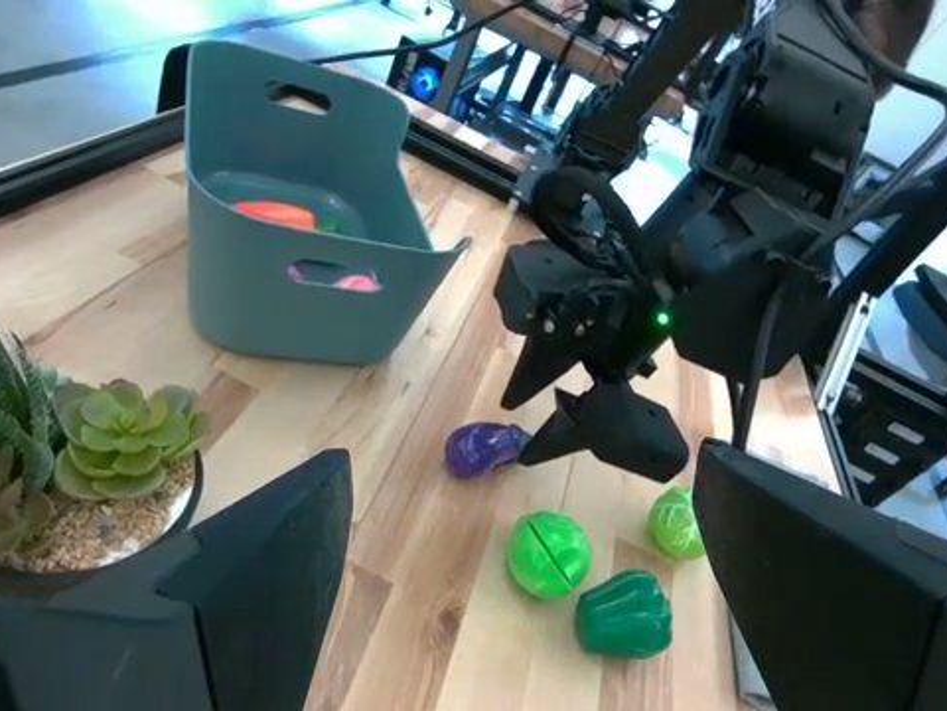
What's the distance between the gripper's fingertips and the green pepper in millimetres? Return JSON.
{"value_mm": 296}

